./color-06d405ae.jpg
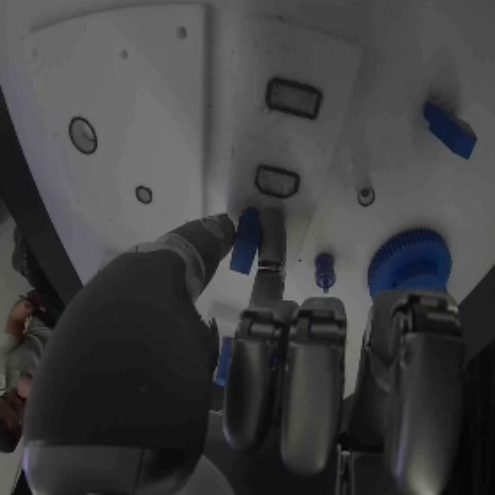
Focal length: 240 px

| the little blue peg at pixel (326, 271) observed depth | 6 in. |
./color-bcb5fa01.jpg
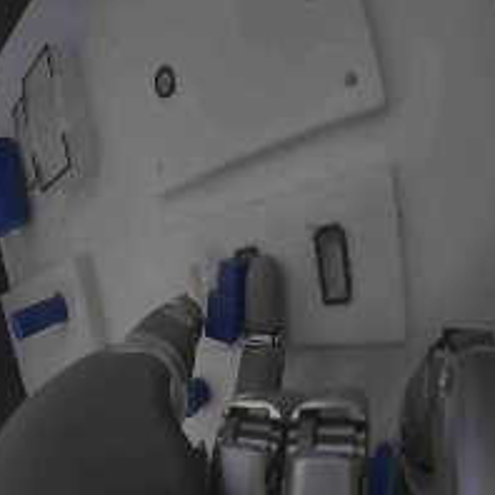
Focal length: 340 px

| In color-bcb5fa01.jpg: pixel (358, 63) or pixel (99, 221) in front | Pixel (358, 63). |
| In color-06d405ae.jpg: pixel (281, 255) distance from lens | 5 in. |
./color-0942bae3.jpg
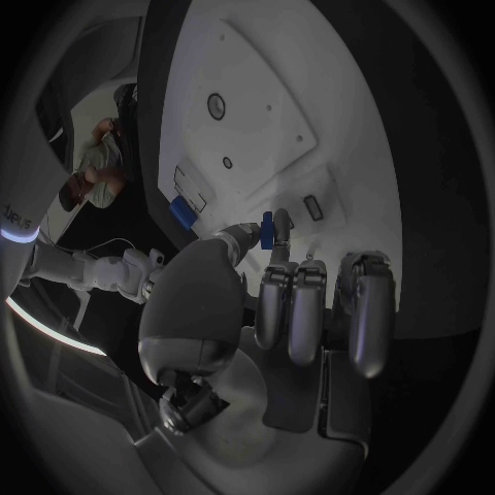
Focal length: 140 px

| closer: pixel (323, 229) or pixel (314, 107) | Pixel (314, 107). |
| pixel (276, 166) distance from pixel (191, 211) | 8 in. |
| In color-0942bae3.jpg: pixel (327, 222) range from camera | 5 in. |
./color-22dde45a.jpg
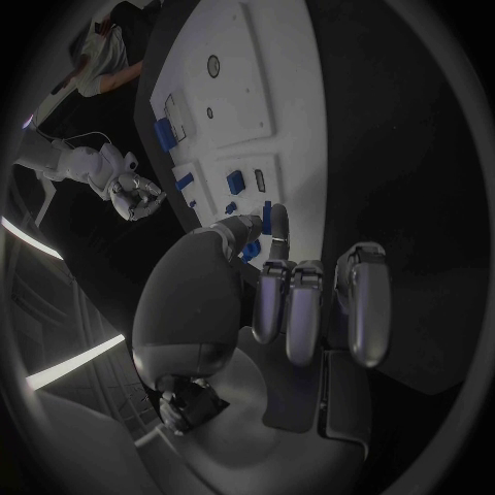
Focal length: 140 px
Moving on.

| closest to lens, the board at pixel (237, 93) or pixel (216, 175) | The board at pixel (237, 93). |
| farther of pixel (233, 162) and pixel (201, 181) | Pixel (201, 181). |
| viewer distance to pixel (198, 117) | 7 in. |
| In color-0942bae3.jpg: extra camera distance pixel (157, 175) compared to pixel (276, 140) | 7 in. |
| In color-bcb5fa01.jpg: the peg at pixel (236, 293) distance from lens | 5 in. |
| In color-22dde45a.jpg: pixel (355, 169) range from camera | 4 in. |
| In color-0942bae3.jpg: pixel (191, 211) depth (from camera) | 11 in. |
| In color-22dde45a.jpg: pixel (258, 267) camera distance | 13 in. |
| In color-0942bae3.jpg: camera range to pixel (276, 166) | 5 in. |
